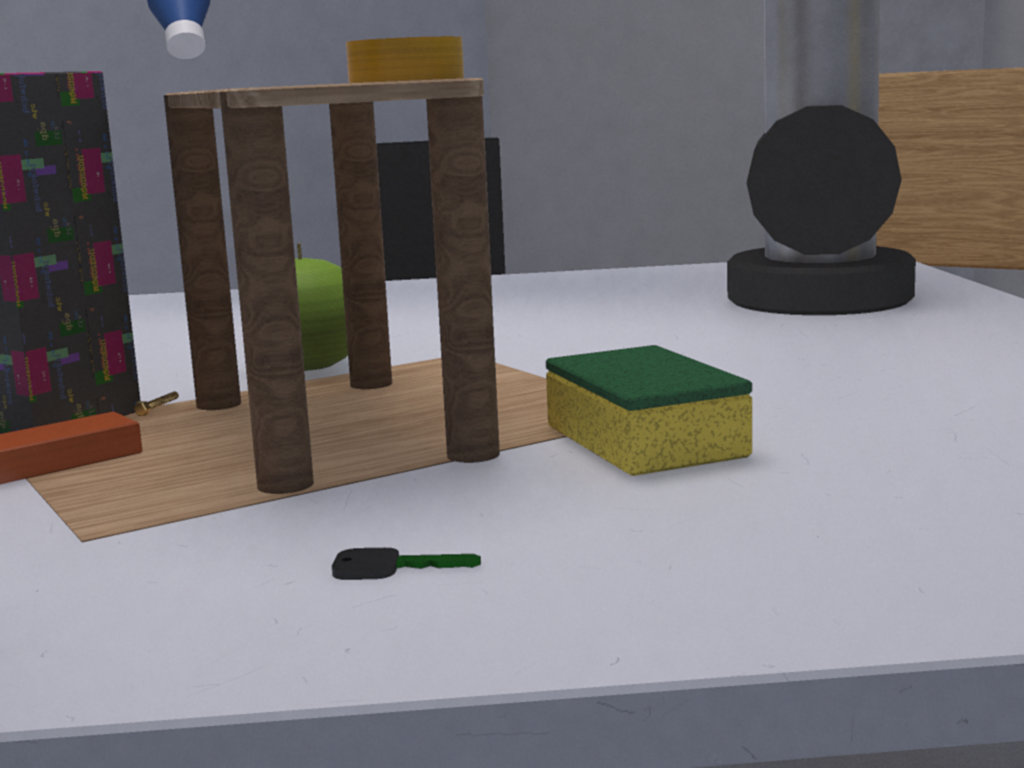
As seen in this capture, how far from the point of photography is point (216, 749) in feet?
1.21

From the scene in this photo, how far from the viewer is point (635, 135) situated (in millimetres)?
4416

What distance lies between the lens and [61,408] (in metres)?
0.68

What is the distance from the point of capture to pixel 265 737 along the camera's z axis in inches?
14.56

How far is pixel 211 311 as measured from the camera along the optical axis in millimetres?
713

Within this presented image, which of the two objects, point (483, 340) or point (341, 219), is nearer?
point (483, 340)

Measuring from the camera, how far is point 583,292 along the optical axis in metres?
1.08

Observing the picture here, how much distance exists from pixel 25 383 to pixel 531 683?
0.40 m

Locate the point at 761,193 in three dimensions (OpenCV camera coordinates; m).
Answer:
(0.182, -0.139, 0.925)

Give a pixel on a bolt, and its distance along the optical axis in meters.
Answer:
(154,403), 0.728 meters

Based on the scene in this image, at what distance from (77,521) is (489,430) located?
0.19 meters

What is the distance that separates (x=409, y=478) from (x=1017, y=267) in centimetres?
155.0

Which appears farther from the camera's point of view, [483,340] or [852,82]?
[852,82]

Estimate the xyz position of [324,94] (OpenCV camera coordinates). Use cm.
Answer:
(-7.9, -12.2, 53.1)

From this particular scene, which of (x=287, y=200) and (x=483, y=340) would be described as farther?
(x=483, y=340)

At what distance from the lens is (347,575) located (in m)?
0.47

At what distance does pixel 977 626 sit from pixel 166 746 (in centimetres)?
25.4

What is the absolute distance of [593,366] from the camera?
0.63 m
